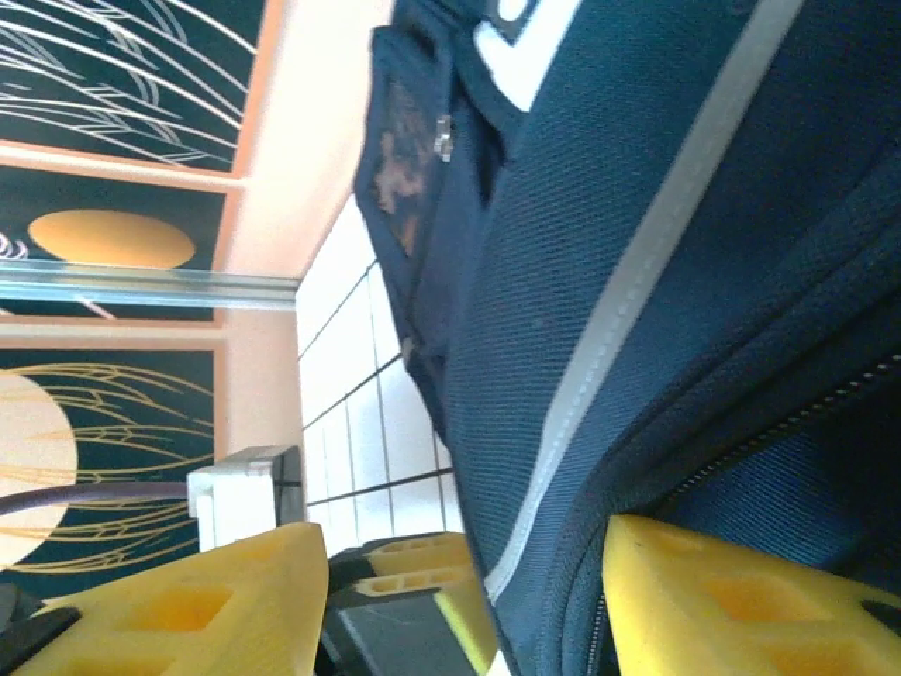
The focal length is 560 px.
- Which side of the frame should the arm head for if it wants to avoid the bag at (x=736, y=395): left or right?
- Left.
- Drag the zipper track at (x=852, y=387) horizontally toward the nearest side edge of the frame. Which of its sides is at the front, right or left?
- Right.
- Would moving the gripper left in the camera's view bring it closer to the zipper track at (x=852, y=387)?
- No.
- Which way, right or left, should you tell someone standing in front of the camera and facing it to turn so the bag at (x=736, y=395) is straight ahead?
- Left.
